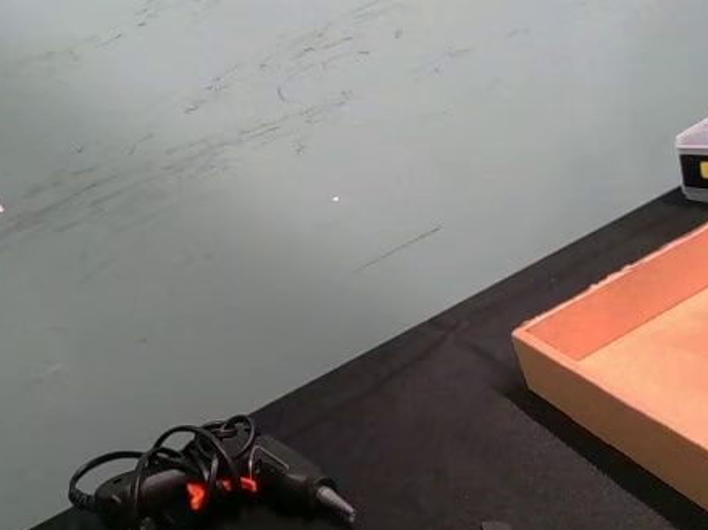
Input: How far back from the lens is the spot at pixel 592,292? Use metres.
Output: 0.364 metres
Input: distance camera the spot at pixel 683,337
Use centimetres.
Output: 35.7 centimetres
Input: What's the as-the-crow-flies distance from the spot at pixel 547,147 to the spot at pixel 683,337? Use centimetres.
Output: 47.1 centimetres
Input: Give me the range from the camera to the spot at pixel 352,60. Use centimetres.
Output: 68.2 centimetres
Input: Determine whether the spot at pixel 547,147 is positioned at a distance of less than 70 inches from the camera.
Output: yes
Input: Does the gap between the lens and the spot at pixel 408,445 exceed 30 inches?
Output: no
